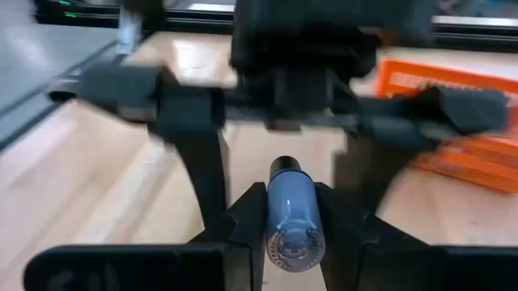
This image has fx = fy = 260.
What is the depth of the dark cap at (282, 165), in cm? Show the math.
Real size ~ 1.2 cm
Opposite edges: (270, 169), (297, 161)
Size in pixels = sqrt((297 - 270)**2 + (169 - 161)**2) = 28 px
Distance from the camera = focal length * real size / size in pixels = 260 * 1.2 / 28 = 11.1 cm
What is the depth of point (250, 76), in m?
0.112
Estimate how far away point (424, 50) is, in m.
0.444
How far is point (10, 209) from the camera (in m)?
0.217
